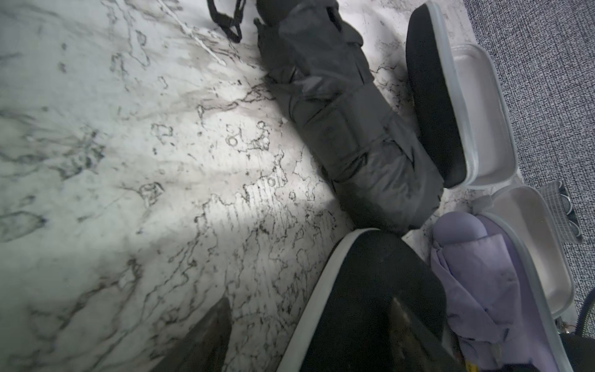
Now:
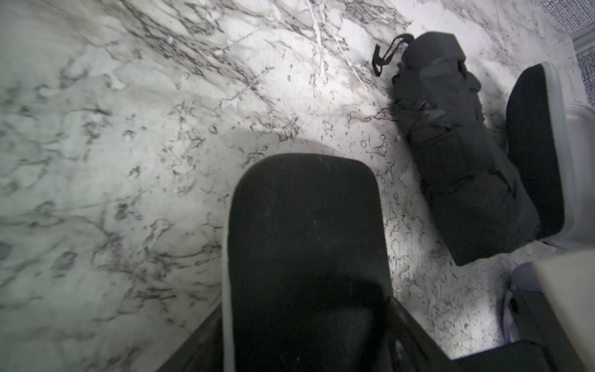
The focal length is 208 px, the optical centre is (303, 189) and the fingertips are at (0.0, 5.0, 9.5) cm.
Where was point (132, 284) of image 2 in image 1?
out of view
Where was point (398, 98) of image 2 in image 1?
[268, 68]
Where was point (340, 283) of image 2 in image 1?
out of view
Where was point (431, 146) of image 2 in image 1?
[316, 125]
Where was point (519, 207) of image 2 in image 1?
[420, 177]
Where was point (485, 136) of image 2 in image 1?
[373, 101]
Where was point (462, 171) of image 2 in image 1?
[354, 150]
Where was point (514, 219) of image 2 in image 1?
[417, 192]
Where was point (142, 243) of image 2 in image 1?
out of view
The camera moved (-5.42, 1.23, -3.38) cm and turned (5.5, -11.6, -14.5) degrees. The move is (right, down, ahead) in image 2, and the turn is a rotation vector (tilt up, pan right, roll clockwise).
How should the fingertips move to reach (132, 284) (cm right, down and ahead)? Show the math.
In image 1: out of view, so can't triangulate
Depth by eye: about 8.7 cm
Right of the camera: about -7.2 cm
Down from the camera: about 3.7 cm
From the fingertips = (right, down, depth) - fingertips = (-7.2, 3.7, 8.7) - (0.0, 5.0, 9.5) = (-7.2, -1.3, -0.8) cm
Between the fingers? no
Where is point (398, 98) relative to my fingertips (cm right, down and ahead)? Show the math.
In image 1: (268, 68)
Lens distortion: small
With the camera's turn undone = (268, 68) rotated by (-5.5, 11.6, 14.5) degrees = (338, 94)
Parallax in x = 338 - 398 = -60 px
Pixels from centre = 338 - 303 = 35 px
Depth = (focal length * move right - pixels from centre * move ahead) / parallax = (208 * (-5.42) - 35 * (-3.38)) / (-60) = (-1127.36 - (-118.3)) / (-60) = -1009.06 / (-60) = 16.8 cm
Right of the camera: about 7.6 cm
Down from the camera: about -6.9 cm
From the fingertips = (right, down, depth) - fingertips = (7.6, -6.9, 16.8) - (0.0, 5.0, 9.5) = (7.6, -11.9, 7.3) cm
Between the fingers? no
